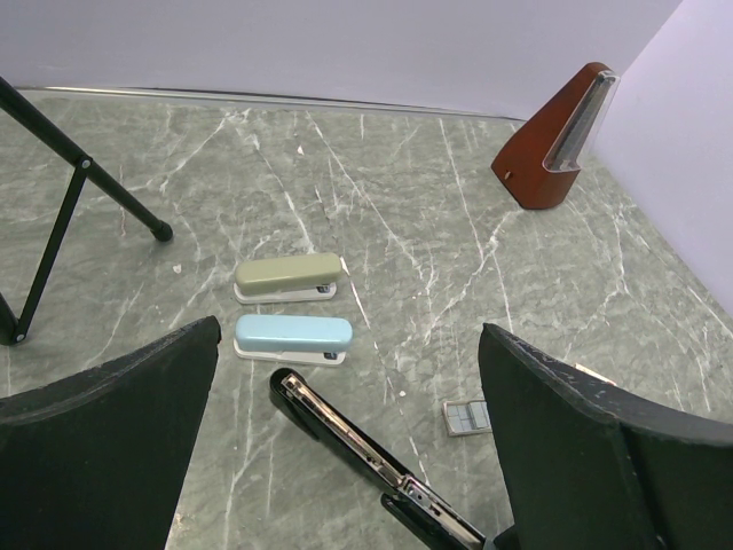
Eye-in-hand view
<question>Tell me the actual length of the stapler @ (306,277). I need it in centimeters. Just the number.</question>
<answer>10.2</answer>
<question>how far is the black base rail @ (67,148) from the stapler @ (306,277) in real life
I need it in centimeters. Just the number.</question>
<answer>21.9</answer>
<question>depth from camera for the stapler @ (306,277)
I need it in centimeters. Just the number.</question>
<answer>43.9</answer>
